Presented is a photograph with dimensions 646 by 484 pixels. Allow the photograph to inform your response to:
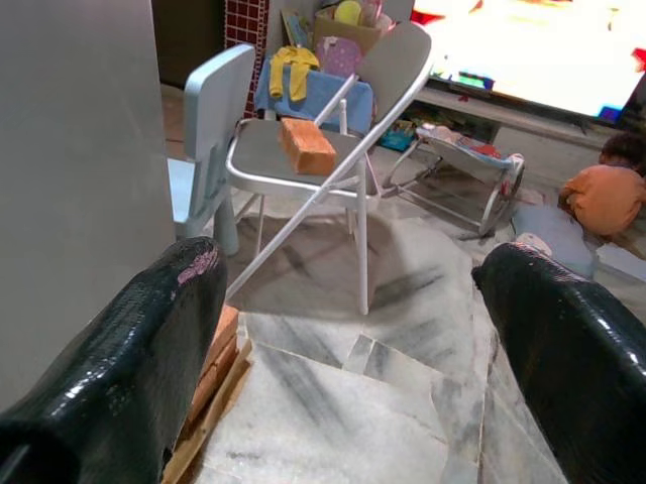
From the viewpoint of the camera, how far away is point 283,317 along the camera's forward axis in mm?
1144

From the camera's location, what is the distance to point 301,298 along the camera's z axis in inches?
47.55

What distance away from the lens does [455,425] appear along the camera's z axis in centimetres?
95.8

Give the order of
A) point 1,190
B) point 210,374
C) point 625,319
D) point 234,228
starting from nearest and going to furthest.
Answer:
point 625,319 < point 1,190 < point 210,374 < point 234,228

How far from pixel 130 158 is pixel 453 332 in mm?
996

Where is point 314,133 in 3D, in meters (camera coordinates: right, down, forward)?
(-0.022, -0.265, 1.040)

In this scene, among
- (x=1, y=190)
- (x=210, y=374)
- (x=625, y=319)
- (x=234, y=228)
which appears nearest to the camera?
(x=625, y=319)

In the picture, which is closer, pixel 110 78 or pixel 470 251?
pixel 110 78

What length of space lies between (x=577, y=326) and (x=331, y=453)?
91.2 cm

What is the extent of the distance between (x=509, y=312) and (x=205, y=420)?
2.804 feet

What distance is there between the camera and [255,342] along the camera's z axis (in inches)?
41.75

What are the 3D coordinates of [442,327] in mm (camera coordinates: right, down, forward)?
(354, 266, 1206)

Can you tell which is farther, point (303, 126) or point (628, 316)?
point (303, 126)

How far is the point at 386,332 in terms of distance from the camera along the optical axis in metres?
1.154

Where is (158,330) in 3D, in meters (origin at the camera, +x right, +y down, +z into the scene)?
(-0.026, 0.015, 0.065)

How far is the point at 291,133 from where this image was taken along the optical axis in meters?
1.019

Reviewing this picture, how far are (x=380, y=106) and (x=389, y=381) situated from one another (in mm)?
665

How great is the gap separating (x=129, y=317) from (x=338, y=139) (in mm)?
1183

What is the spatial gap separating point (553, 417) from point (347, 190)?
898 mm

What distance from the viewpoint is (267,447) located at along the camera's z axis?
85.3cm

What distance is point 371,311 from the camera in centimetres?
121.5

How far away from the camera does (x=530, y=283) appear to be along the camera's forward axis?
0.082 metres

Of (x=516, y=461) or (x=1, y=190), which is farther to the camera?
(x=516, y=461)
